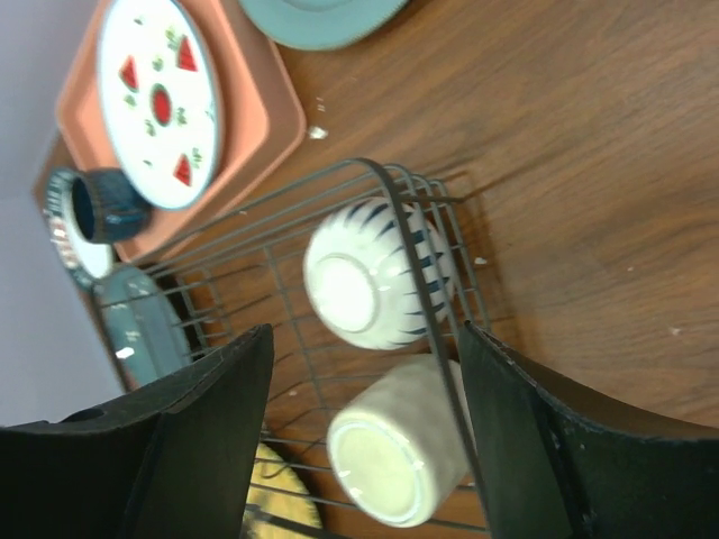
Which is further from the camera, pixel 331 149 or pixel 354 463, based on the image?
pixel 331 149

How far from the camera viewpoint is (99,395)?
77.8 centimetres

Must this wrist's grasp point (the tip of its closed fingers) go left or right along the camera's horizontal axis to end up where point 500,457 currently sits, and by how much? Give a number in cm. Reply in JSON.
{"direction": "right", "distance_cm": 3.2}

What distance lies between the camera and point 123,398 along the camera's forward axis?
0.276 feet

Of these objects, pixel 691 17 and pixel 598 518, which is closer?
pixel 598 518

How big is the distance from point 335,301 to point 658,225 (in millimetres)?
199

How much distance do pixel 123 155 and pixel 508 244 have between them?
431 millimetres

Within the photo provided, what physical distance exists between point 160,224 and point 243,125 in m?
0.20

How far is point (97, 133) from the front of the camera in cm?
54.8

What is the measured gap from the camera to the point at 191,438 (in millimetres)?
81

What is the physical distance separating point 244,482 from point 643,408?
26.5 cm

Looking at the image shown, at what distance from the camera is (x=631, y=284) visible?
26.2 cm

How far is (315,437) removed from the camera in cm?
48.5

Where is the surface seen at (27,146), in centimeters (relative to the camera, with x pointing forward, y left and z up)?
(65.7, 51.4, 19.6)

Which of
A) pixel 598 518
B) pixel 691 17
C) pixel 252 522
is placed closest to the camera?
pixel 598 518

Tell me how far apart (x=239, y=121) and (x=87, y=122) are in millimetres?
298

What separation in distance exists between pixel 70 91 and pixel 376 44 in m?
0.43

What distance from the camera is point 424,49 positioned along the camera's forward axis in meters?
0.29

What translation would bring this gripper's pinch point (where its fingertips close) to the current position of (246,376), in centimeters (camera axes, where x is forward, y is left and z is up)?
(-3.4, 3.0, -0.8)

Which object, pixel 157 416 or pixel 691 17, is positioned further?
pixel 691 17

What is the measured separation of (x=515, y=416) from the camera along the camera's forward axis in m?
0.09

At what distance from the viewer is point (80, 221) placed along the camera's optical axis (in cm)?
50.8

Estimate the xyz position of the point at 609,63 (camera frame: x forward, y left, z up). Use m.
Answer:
(0.238, -0.131, 0.116)

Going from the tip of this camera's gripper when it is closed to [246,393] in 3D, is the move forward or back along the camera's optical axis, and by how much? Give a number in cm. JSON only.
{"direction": "back", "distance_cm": 3.4}

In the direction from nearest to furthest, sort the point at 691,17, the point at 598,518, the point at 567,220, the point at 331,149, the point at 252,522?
the point at 598,518
the point at 691,17
the point at 567,220
the point at 331,149
the point at 252,522

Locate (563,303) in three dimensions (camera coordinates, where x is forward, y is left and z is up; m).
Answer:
(0.289, -0.128, -0.018)

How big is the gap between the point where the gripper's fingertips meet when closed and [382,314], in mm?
137
